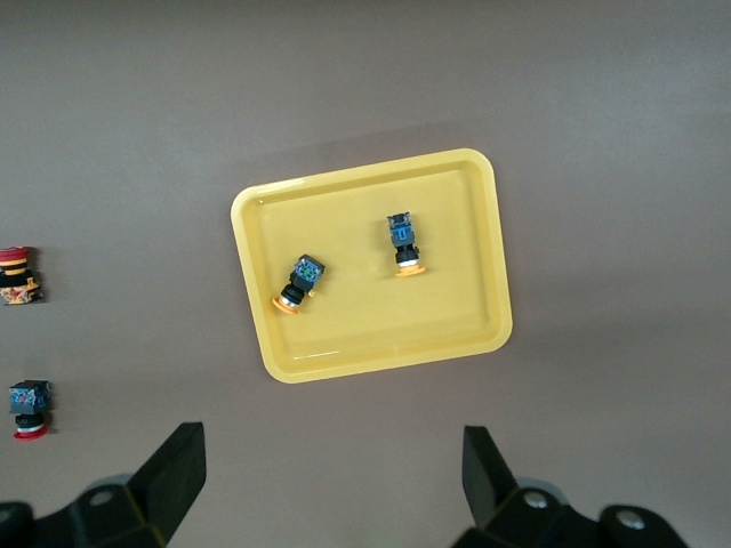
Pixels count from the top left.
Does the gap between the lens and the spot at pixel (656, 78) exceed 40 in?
No
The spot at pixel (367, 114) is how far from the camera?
22.1 in
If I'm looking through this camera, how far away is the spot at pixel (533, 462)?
24.9 in
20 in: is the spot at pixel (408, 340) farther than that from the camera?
Yes
